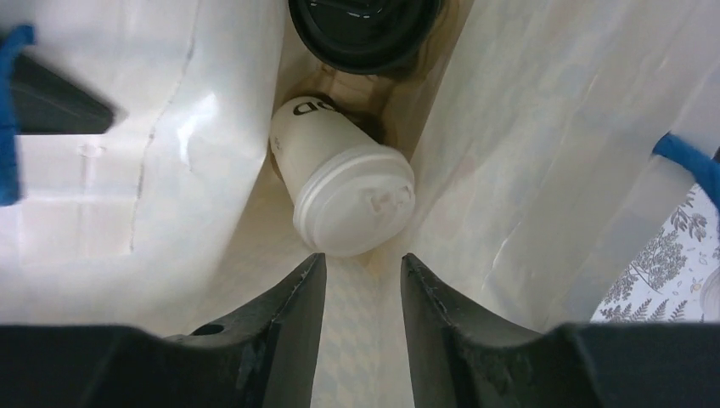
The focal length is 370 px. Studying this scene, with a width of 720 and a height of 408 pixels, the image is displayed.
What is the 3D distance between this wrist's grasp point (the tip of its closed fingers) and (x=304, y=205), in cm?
9.6

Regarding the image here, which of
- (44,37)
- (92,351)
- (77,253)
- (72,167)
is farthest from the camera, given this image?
(77,253)

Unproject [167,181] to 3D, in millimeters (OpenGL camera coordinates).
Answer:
(-92, 13, -172)

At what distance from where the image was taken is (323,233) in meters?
0.245

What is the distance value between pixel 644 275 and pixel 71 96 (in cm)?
50.1

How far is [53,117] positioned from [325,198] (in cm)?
14.1

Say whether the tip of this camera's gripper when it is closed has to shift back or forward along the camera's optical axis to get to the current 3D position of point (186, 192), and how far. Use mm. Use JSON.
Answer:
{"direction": "forward", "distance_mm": 33}

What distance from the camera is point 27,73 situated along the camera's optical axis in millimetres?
98

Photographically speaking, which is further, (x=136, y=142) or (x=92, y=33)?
(x=136, y=142)

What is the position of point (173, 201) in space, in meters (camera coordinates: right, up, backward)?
(-0.094, 0.003, -0.181)

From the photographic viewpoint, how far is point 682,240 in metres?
0.379

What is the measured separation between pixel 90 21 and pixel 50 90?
2.3cm

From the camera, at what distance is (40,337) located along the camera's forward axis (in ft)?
0.123

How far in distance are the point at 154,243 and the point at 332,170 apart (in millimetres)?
106

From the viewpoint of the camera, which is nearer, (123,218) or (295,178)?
(123,218)

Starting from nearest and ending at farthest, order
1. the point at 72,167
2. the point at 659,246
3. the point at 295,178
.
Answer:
the point at 72,167 < the point at 295,178 < the point at 659,246

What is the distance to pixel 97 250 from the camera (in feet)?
0.561

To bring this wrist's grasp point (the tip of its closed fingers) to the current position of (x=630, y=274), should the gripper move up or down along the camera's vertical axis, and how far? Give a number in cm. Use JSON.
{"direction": "down", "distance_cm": 5.5}

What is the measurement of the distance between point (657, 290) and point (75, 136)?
1.717 feet

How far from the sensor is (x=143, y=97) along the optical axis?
0.456 ft

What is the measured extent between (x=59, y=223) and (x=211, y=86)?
8.7 centimetres

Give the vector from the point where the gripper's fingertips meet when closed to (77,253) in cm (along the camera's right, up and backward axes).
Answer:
(-13.1, -0.3, -1.8)

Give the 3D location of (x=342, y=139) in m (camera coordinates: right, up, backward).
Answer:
(-0.014, 0.046, -0.248)

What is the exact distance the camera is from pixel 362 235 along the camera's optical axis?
0.850 feet

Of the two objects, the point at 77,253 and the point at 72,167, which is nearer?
the point at 72,167

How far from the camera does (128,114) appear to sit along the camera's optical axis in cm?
14.0

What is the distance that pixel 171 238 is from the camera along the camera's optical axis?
192 millimetres
